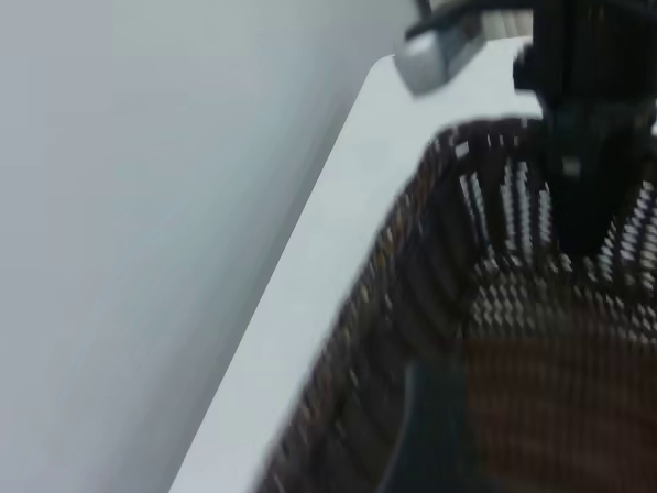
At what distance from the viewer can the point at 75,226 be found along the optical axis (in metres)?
0.64

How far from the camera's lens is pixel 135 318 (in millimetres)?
720

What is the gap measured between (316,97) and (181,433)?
0.47 meters

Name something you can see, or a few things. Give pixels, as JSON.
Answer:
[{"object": "black basket", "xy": [522, 371]}]

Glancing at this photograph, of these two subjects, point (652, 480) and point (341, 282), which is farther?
point (341, 282)

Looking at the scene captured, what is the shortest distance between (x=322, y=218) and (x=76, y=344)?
319mm

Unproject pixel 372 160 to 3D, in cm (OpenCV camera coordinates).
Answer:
(5.5, -10.8, 84.5)

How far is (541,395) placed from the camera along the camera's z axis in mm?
572

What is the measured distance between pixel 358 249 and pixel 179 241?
0.20 meters

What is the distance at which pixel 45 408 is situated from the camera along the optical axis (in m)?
0.64

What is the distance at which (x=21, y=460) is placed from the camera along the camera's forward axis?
627mm

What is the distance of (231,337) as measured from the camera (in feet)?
2.79

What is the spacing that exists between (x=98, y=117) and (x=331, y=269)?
0.973 ft

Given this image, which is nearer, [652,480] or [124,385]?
[652,480]

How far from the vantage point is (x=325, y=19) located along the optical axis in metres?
0.92

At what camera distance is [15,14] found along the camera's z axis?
1.870 ft

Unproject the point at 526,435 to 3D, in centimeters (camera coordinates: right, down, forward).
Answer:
(16.4, 15.7, 55.9)
